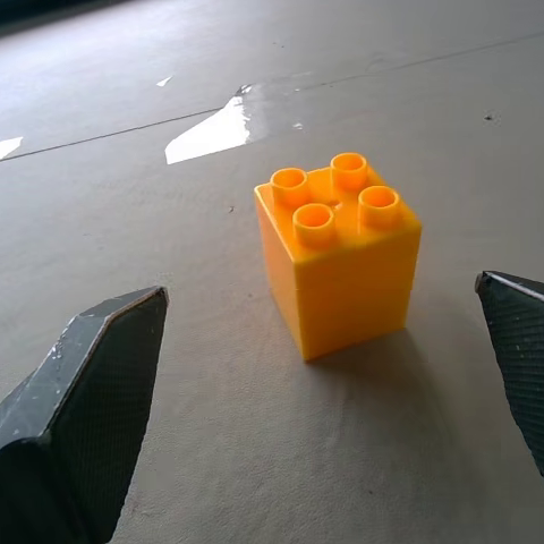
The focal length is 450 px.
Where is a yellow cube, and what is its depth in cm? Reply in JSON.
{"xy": [340, 232], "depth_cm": 10.5}
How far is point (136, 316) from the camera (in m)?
0.084
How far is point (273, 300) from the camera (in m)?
0.138
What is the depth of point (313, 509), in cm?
9.5
